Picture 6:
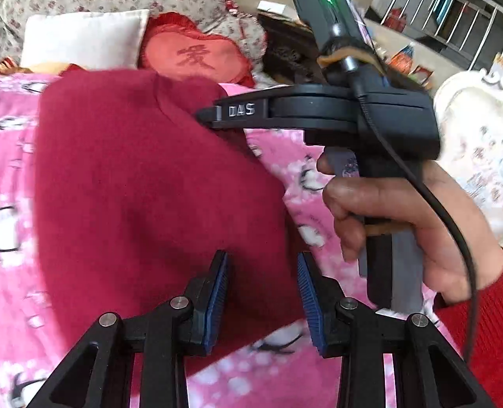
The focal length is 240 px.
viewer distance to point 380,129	8.9 centimetres
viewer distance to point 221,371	13.9 centimetres
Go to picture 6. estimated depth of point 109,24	46.0 centimetres
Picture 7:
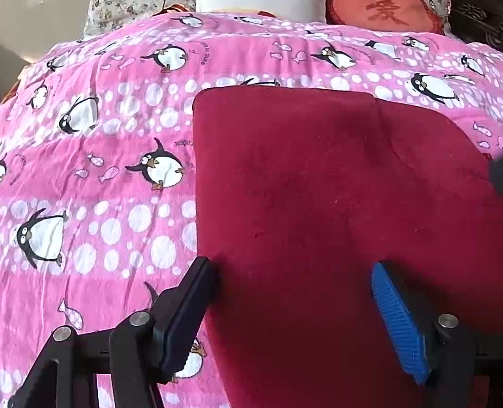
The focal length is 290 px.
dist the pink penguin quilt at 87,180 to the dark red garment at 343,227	20.7 centimetres
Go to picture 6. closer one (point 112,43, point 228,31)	Point 112,43
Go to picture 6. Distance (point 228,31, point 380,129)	97.1 centimetres
